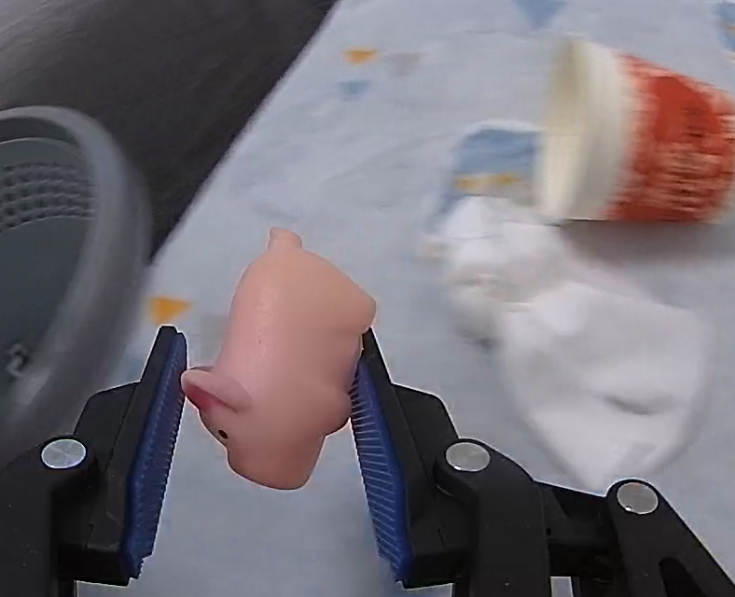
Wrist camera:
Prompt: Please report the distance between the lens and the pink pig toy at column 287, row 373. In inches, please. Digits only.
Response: 4

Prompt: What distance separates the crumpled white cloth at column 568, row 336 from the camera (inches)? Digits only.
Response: 7

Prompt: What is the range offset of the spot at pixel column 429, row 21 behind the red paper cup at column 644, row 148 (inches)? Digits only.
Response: 5

